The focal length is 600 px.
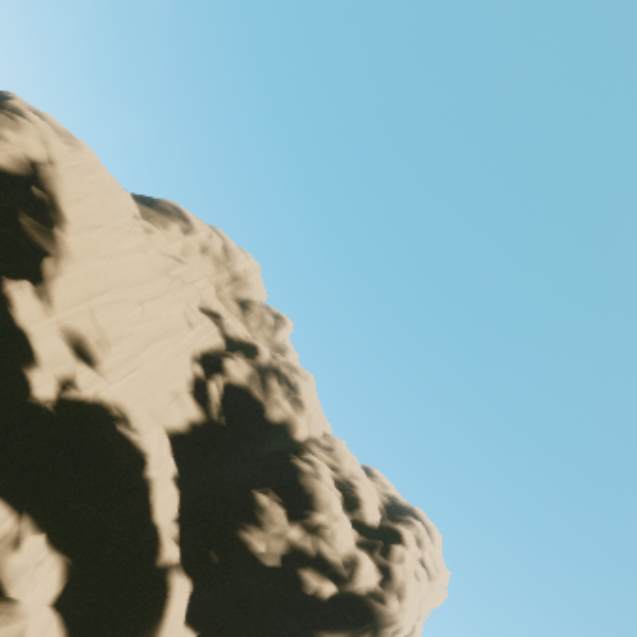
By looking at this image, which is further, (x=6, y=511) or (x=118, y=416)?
(x=118, y=416)

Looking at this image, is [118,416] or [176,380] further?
[176,380]

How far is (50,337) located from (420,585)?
80.6 feet

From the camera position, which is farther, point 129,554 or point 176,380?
point 176,380

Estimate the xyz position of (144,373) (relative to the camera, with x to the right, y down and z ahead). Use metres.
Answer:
(-8.92, 2.81, 30.77)

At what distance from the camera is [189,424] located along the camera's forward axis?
3323cm

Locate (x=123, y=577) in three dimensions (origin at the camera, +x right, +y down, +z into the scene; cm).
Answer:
(-812, 1074, 2495)

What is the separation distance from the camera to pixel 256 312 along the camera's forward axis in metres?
45.1

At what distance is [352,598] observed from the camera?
30648 millimetres

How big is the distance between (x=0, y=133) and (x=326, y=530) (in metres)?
24.3

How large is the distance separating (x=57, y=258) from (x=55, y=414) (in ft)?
22.9

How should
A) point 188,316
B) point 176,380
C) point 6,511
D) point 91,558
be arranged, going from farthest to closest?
point 188,316 > point 176,380 > point 91,558 > point 6,511

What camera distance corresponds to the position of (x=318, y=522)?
102 feet

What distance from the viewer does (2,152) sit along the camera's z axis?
26521 millimetres

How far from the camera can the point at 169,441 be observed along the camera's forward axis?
29929 millimetres

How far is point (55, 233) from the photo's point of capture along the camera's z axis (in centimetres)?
2690

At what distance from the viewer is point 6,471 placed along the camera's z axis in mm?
23801

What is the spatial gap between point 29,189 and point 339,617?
81.6 ft

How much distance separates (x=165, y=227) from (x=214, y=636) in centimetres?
2551

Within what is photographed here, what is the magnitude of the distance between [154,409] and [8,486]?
8.66 m

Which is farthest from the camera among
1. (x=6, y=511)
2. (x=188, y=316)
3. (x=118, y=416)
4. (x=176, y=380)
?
(x=188, y=316)

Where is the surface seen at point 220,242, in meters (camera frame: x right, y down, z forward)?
(-7.30, -5.51, 44.36)

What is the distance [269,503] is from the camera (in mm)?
29844
